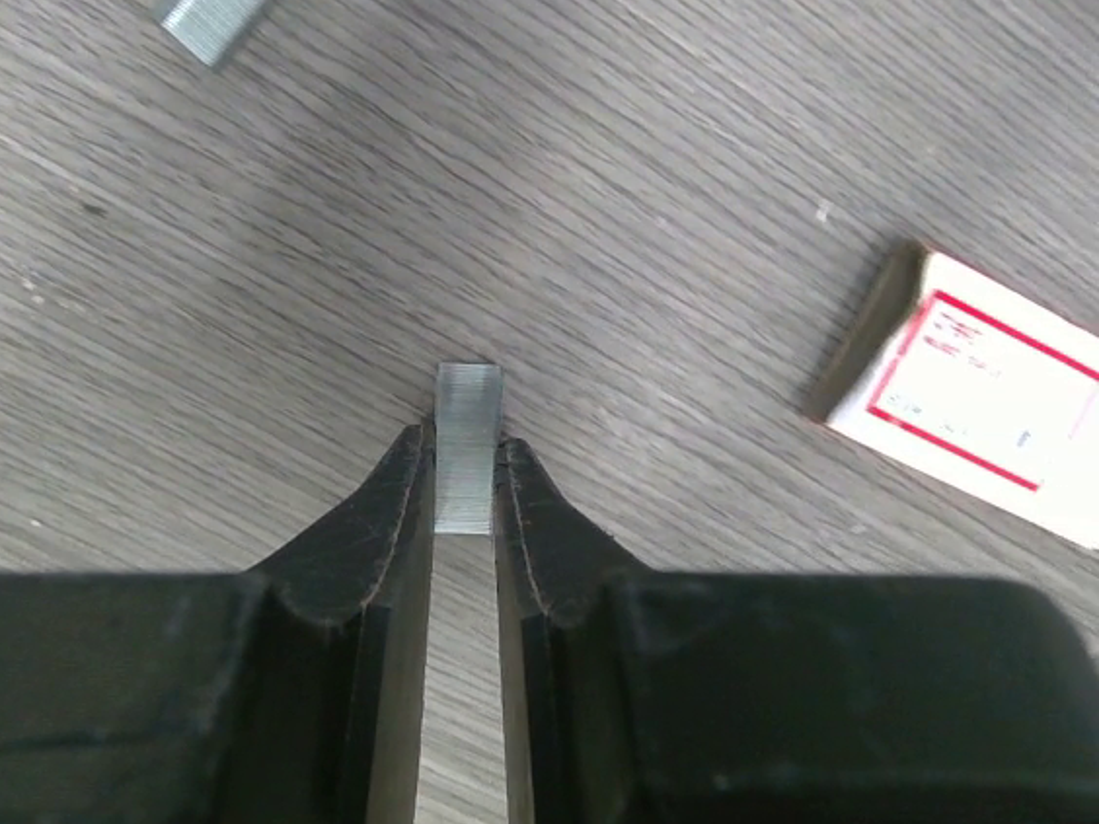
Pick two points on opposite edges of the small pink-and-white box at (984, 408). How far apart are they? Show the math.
Actual span: about 3.9 cm
Edges: (947, 483), (1037, 304)
Apparent span = sqrt((1037 - 947)^2 + (483 - 304)^2) = 200 px
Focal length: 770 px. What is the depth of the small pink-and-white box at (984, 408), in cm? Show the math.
Distance from the camera = focal length * actual span / apparent span = 770 * 3.9 / 200 = 15.0 cm
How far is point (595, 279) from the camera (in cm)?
14.9
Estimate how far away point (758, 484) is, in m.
0.161
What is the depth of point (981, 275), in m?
0.143
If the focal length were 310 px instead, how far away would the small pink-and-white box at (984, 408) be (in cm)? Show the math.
Distance from the camera = focal length * actual span / apparent span = 310 * 3.9 / 200 = 6.0 cm
